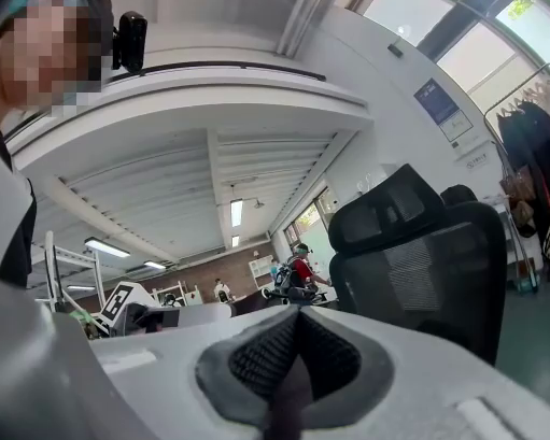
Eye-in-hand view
Of the spot at pixel (429, 119) and the spot at pixel (390, 156), the one with the larger depth is the spot at pixel (390, 156).
The distance from the camera to the spot at pixel (197, 100) comes out to 3.7 feet.
From where the picture was taken, the spot at pixel (378, 151) is about 6.2 feet away.
Seen from the camera, the spot at pixel (171, 230) lies at a depth of 12.0 feet.
